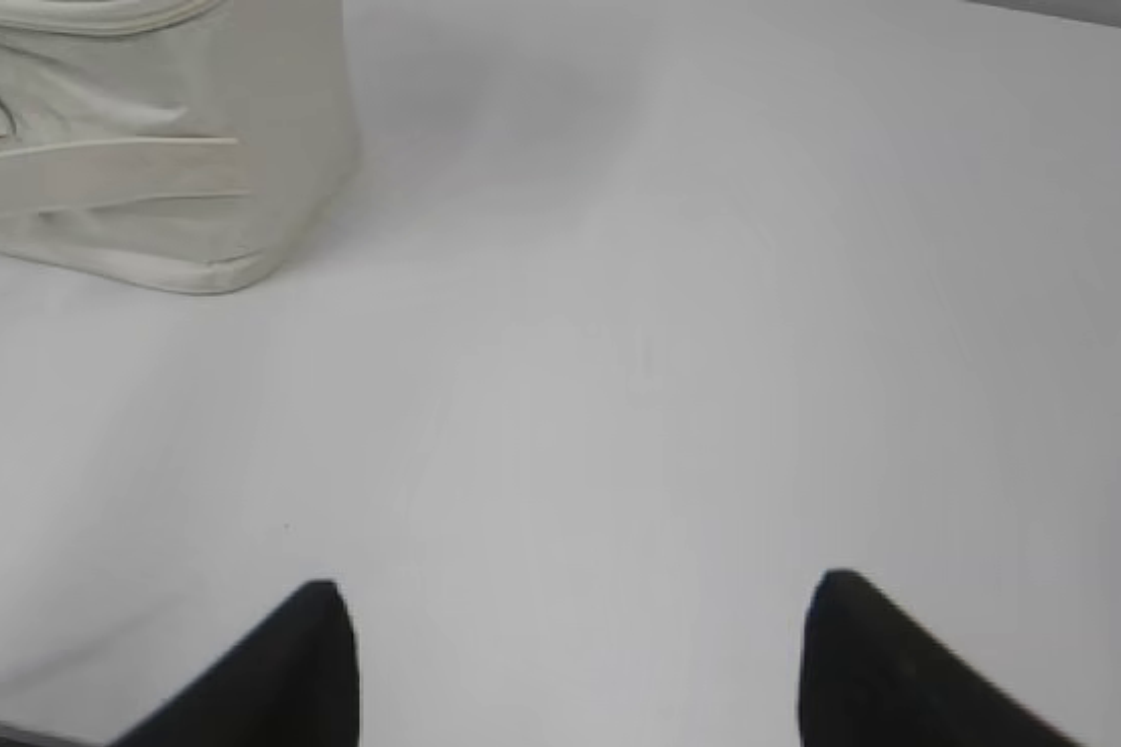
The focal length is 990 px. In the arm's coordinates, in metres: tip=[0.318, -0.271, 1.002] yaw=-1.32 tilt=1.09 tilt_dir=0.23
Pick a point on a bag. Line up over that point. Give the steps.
Bag: pixel (145, 143)
Going straight down, the gripper lands: below the picture
Gap right in the picture ~ -0.151 m
Gap up in the picture ~ 0.264 m
Picture right, in the arm's axes = (cos(yaw), sin(yaw)) = (cos(-1.32), sin(-1.32)) = (0.248, -0.969)
Picture up, in the arm's axes = (-sin(yaw), cos(yaw)) = (0.969, 0.248)
Move = gap right * picture right + gap up * picture up = -0.151 * (0.248, -0.969) + 0.264 * (0.969, 0.248) = (0.218, 0.212) m
Target = tip + move = (0.318, -0.271) + (0.218, 0.212) = (0.536, -0.059) m
Distance to move = sqrt(0.218**2 + 0.212**2) = 0.304 m
Lined up already (within 0.02 m)? 0.304 >= 0.02, so no
